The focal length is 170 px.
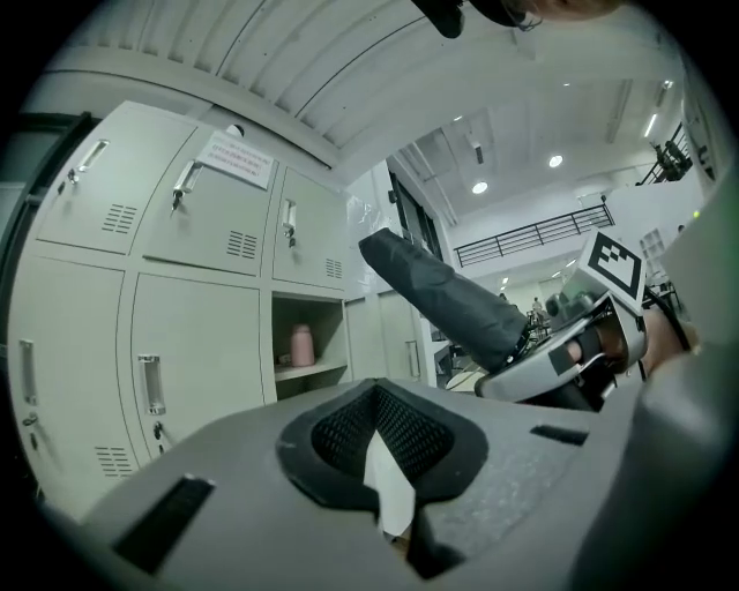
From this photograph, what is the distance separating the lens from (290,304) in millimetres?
789

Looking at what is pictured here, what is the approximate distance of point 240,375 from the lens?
297 mm

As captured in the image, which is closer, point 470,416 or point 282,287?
point 470,416

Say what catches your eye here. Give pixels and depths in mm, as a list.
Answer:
- umbrella [445, 294]: 169 mm

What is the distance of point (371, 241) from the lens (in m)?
0.237

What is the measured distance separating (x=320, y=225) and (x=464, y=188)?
6155mm

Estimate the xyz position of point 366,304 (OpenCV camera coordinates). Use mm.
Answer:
(-11, 31, 529)

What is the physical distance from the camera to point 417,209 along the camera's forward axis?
4860 mm

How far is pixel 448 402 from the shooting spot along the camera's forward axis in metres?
0.068

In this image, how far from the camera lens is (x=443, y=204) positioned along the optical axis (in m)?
5.310

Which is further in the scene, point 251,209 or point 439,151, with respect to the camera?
point 439,151

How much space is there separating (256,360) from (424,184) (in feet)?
18.435

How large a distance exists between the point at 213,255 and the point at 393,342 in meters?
0.489

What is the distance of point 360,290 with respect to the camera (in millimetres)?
761

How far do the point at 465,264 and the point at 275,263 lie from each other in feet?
21.846

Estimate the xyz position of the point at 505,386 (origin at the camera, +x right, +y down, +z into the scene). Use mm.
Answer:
(106, 72, 107)

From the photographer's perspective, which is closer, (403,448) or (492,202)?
(403,448)

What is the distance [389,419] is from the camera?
0.083m
